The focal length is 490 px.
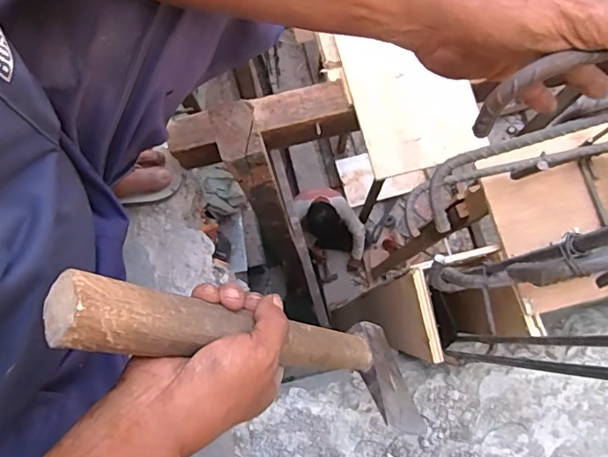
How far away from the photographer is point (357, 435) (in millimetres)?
644

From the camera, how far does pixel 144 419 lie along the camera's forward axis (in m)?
0.270

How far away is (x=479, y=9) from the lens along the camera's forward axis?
0.847 ft

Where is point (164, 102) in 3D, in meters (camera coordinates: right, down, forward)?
(-0.116, -0.104, 0.410)

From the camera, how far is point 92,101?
38.8cm

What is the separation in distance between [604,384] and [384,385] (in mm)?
368

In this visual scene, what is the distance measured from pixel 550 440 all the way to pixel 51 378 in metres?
0.579

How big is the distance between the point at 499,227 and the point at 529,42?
357 millimetres

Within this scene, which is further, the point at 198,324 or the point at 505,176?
the point at 505,176

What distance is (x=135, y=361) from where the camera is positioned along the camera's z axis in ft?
0.972

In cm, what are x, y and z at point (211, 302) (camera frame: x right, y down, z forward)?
(-6.3, 5.0, 33.2)

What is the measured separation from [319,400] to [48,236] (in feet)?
1.573

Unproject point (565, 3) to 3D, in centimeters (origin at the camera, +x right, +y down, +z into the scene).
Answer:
(13.0, -11.2, 24.7)

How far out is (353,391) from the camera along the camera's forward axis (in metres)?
0.718

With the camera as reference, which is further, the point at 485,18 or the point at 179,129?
the point at 179,129

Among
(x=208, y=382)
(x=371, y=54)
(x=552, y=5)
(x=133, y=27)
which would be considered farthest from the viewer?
(x=371, y=54)

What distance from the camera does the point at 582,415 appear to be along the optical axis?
0.624 metres

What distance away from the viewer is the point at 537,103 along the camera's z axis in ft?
1.208

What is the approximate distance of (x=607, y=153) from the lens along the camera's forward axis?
0.596 meters

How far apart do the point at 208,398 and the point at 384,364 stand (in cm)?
22.8

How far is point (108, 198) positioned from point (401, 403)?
0.316m

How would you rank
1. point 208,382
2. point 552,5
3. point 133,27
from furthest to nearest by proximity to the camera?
1. point 133,27
2. point 208,382
3. point 552,5
